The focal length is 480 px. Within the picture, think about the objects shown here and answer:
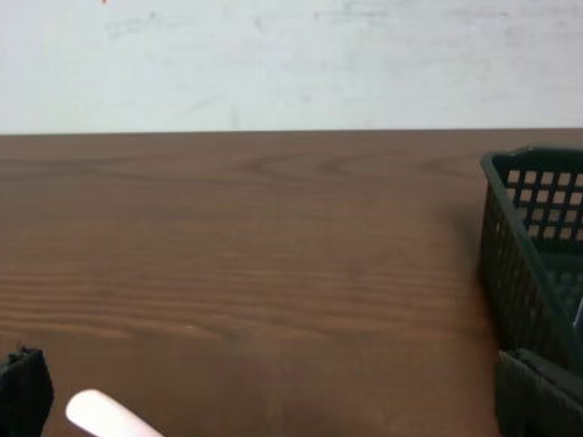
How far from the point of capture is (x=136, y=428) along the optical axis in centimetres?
26.0

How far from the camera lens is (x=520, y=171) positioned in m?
0.36

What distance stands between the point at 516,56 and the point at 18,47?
0.60 metres

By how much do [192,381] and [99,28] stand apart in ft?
1.45

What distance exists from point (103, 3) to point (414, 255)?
1.450 ft

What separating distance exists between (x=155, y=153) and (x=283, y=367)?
1.143 feet

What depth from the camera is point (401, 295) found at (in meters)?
0.36

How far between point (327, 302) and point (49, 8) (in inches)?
18.50

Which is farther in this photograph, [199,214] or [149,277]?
[199,214]

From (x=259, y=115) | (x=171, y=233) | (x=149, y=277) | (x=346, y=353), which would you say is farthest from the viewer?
(x=259, y=115)

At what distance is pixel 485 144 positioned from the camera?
57.8 cm

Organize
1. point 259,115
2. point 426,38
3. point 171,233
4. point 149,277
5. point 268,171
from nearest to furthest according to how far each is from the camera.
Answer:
1. point 149,277
2. point 171,233
3. point 268,171
4. point 426,38
5. point 259,115

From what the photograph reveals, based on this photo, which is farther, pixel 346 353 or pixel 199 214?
pixel 199 214

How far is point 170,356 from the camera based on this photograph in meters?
0.31

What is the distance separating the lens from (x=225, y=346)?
31.8cm

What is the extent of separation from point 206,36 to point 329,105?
6.70 inches

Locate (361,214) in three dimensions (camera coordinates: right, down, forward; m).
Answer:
(0.064, -0.004, 0.451)

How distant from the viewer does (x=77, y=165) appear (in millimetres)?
538

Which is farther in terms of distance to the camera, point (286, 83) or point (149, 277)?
point (286, 83)

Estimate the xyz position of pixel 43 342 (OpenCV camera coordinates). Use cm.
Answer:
(-16.9, 8.4, 31.8)

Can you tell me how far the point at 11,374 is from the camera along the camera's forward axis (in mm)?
85

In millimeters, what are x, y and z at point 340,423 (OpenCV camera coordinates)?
(27, 115, 272)

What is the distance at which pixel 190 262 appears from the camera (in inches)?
15.38
